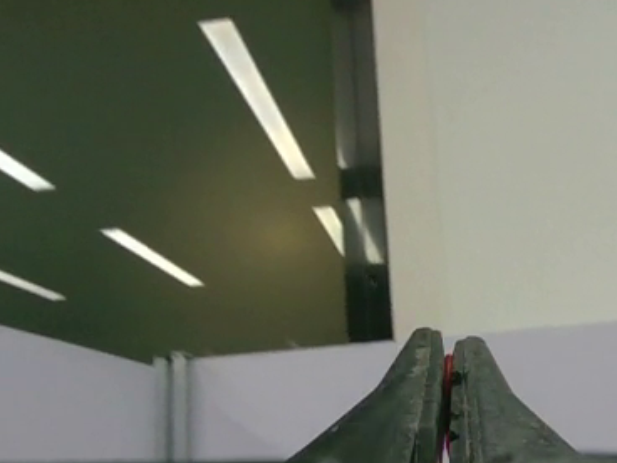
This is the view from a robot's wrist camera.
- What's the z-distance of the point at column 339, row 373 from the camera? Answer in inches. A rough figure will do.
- About 30 inches.
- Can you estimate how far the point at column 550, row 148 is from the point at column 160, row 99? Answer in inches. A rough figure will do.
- Estimated: 48 inches.
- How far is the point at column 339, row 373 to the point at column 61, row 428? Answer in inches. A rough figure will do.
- Somewhere around 11 inches.
